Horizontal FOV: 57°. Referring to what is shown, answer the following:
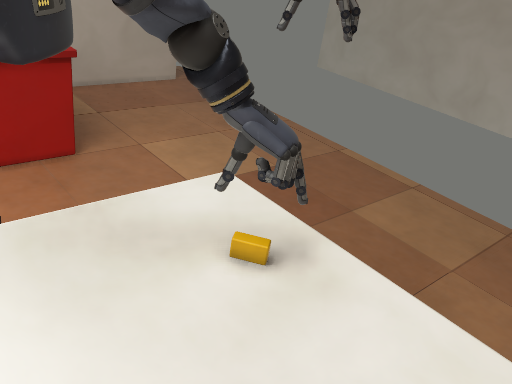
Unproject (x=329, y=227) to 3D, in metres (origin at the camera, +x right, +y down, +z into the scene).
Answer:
(0.366, 0.177, 2.348)

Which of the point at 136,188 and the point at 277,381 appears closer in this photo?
the point at 277,381

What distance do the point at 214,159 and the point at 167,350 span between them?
93.63 inches

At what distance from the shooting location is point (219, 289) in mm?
631

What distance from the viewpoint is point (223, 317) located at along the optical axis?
58.6 cm

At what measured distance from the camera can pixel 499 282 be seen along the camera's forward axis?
2.128m

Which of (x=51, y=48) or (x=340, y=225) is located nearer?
(x=51, y=48)

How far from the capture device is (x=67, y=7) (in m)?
0.941

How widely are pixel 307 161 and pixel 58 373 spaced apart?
264.3 centimetres

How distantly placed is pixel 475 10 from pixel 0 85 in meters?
3.801

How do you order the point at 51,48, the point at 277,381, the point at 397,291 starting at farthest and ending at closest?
the point at 51,48 → the point at 397,291 → the point at 277,381

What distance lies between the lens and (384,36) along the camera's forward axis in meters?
4.834

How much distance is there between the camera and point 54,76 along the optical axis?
2398 millimetres

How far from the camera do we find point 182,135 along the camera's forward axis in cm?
313.7

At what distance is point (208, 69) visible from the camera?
552 millimetres

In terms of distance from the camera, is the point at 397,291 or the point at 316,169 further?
the point at 316,169

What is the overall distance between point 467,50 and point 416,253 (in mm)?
2775

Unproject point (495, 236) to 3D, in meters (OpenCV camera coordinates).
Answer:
(1.271, 0.236, 2.503)

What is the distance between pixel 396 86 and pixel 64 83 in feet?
11.367

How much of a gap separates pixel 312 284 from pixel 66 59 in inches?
85.69

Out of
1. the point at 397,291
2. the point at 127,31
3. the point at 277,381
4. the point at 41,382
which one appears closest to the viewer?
the point at 41,382

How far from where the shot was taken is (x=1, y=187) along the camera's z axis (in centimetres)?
225.4

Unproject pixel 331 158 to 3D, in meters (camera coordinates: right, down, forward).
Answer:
(0.503, -0.223, 3.143)
